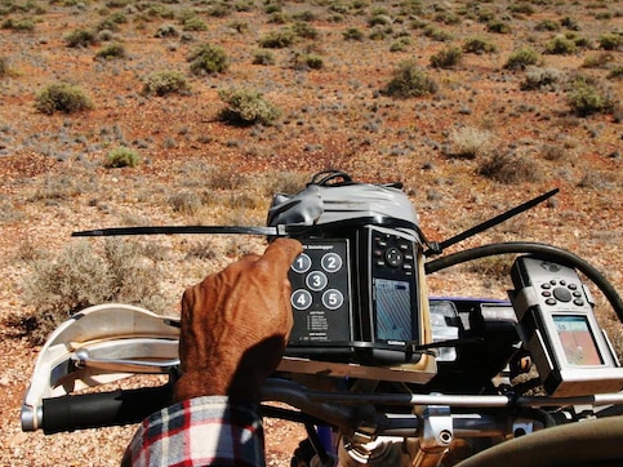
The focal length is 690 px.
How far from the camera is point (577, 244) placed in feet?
23.6

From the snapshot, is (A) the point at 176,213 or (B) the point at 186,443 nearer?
(B) the point at 186,443

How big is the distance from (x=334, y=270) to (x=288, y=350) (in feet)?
0.68

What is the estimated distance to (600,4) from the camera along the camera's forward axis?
33.7 m

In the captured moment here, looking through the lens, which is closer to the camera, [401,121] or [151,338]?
[151,338]

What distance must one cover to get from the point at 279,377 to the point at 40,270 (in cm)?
456

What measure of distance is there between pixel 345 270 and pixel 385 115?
1098 cm

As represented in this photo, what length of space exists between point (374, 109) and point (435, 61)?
510 cm

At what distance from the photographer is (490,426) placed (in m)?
1.57

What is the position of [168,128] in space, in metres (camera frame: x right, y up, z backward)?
(-2.33, 1.72, -11.34)

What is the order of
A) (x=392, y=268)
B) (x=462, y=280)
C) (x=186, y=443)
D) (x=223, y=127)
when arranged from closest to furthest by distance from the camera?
(x=186, y=443) < (x=392, y=268) < (x=462, y=280) < (x=223, y=127)

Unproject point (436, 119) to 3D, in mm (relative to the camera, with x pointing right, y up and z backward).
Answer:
(2204, 2006, -11972)

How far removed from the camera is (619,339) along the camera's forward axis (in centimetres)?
487

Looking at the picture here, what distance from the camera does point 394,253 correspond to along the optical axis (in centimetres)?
151

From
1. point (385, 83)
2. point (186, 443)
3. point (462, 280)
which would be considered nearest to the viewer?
point (186, 443)

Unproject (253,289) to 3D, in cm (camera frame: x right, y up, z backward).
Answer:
(-10, -10, -122)

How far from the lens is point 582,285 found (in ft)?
5.67

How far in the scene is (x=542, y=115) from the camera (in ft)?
40.2

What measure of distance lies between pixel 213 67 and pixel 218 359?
15171 mm

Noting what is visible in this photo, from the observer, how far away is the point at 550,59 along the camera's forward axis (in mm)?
18092

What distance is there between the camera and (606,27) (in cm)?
2430

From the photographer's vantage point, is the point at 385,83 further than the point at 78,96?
Yes

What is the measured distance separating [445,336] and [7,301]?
15.5ft
